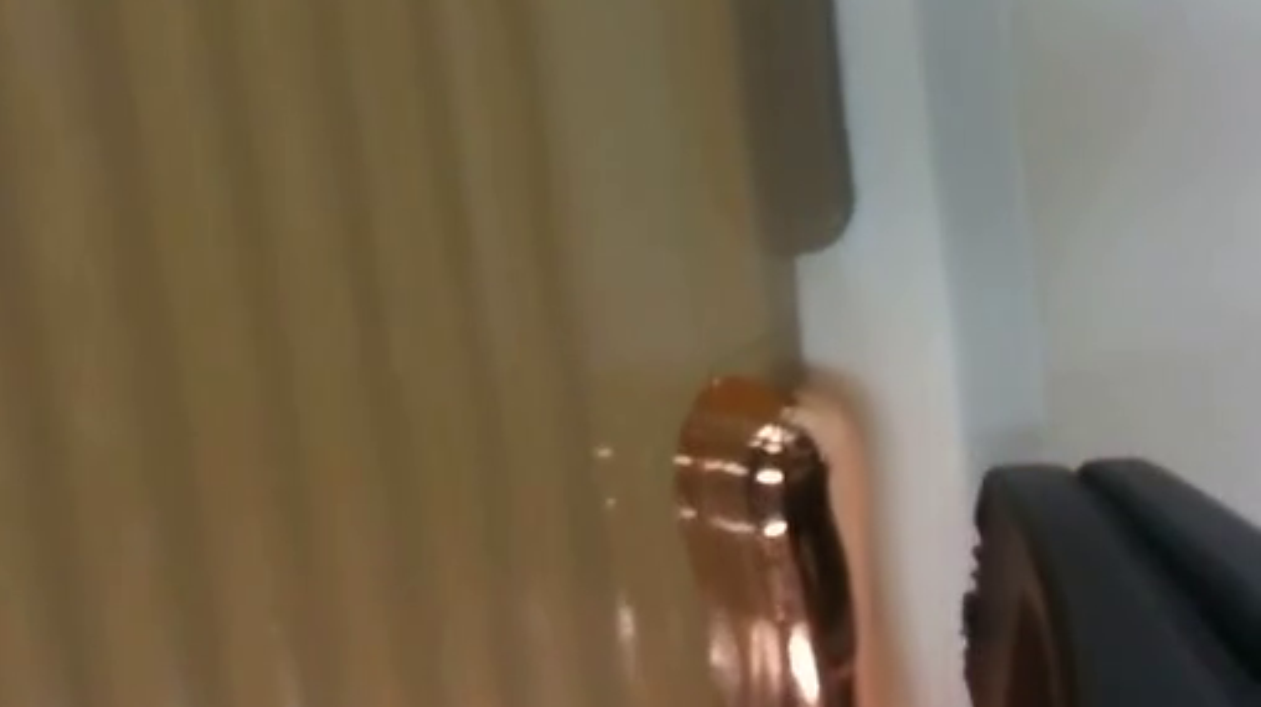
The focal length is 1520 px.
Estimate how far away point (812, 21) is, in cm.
13.6
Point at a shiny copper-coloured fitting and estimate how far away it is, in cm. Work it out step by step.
Pixel: (765, 551)
Edges: (694, 568), (840, 540)
Span in pixels = sqrt((840 - 694)^2 + (568 - 540)^2) = 149 px
Actual span ≈ 1.3 cm
Depth = focal length * actual span / span in pixels = 1520 * 1.3 / 149 = 13.3 cm
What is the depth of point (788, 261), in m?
0.137
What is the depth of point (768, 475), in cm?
12.7
